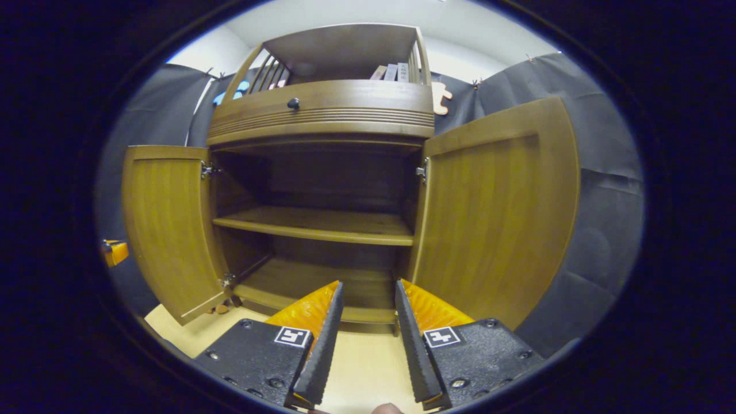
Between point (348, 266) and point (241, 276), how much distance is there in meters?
0.43

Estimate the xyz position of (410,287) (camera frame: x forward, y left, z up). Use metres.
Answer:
(0.129, -0.032, -0.067)

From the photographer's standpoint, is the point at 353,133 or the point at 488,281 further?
the point at 353,133

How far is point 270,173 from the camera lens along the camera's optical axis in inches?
24.91

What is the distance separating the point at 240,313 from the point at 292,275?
0.28 meters

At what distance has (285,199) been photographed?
650mm

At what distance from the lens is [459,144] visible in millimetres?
213

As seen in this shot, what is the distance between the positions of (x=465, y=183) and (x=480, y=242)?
88 millimetres

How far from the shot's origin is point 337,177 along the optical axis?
633 mm

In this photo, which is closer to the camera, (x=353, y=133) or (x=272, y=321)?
(x=272, y=321)

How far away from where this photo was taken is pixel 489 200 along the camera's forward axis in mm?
165

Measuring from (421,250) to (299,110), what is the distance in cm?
40.5

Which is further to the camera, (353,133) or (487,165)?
(353,133)

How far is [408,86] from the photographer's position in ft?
0.96

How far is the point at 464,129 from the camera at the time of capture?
7.65 inches

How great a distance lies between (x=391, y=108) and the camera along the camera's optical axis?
0.30 m

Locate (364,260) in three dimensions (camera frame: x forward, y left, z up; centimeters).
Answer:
(73.6, 1.8, -22.9)
